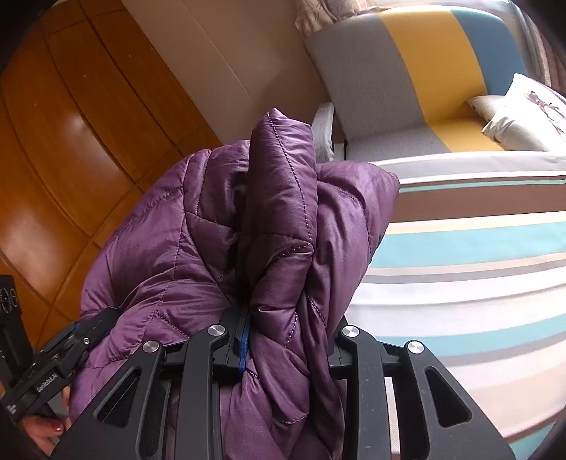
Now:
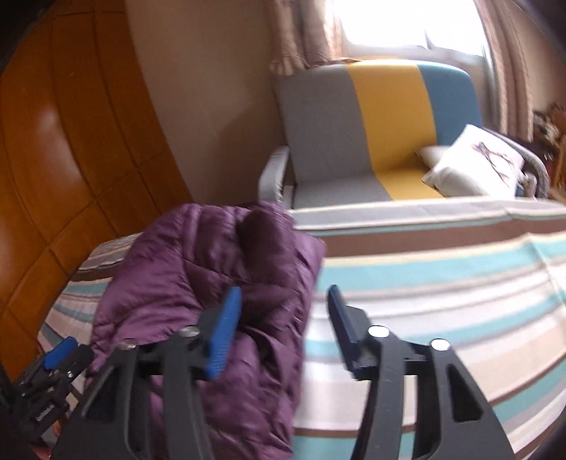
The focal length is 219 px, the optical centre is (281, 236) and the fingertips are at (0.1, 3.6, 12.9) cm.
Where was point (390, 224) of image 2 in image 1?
[463, 179]
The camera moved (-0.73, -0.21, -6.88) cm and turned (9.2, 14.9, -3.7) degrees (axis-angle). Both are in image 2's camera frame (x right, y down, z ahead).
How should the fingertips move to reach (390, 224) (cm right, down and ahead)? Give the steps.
Match in image 1: (463, 179)
Lens distortion: too large to triangulate
Depth ~ 31.6 cm
Right of the camera ~ 17.1 cm
Down from the camera ~ -1.8 cm
Offset = (right, down, depth) - fingertips = (17.1, -1.8, 31.6) - (0.1, 3.6, 12.9) = (17.0, -5.4, 18.7) cm
Between the fingers? no
